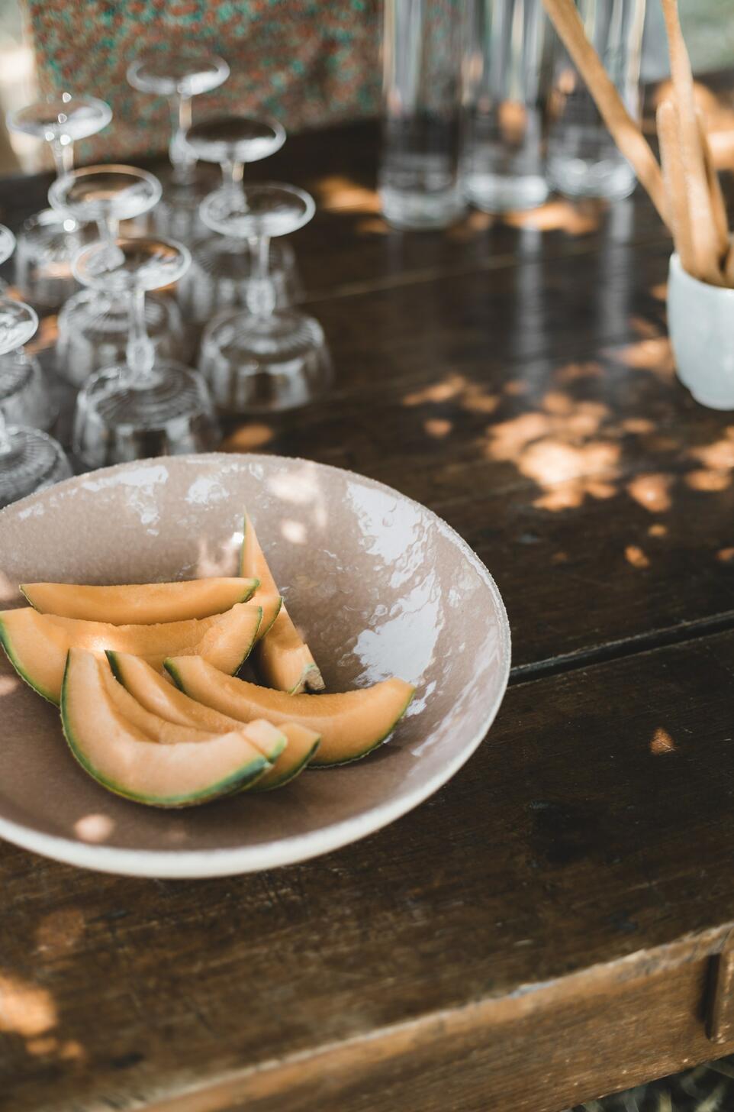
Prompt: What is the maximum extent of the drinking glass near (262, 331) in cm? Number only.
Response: 15.0

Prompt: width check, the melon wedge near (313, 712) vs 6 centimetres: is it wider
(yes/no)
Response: No.

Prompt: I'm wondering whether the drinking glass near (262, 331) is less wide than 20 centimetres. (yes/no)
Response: Yes.

